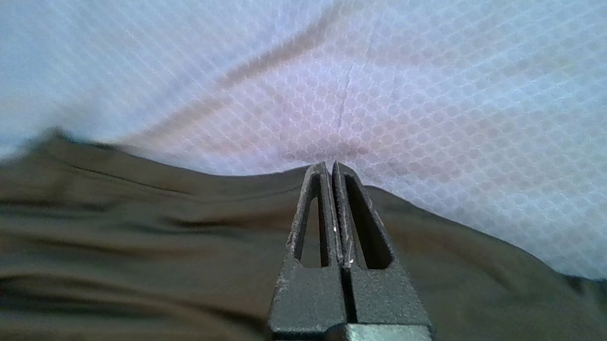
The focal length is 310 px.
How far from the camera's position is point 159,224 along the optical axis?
216mm

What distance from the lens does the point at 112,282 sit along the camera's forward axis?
217mm

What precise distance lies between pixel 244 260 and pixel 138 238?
0.08 metres

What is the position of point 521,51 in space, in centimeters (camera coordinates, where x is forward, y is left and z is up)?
(18.0, -12.9, 7.2)

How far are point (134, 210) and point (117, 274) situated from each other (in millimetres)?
47

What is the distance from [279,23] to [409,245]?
163 millimetres

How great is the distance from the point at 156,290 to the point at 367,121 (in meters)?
0.19

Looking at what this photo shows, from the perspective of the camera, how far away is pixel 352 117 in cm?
19.8

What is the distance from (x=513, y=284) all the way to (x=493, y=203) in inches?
1.92

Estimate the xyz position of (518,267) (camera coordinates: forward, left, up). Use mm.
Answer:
(181, -128, -58)

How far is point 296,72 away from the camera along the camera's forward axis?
0.653 feet

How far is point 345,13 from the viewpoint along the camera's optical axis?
0.19 meters

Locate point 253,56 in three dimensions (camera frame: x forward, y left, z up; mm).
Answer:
(199, 34, 75)

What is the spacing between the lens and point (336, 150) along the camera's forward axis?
0.20 m

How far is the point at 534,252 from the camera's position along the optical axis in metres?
0.19

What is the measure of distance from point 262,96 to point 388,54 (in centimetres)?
8.5

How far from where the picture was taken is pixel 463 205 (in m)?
0.20

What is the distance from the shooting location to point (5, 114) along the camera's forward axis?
0.23 m
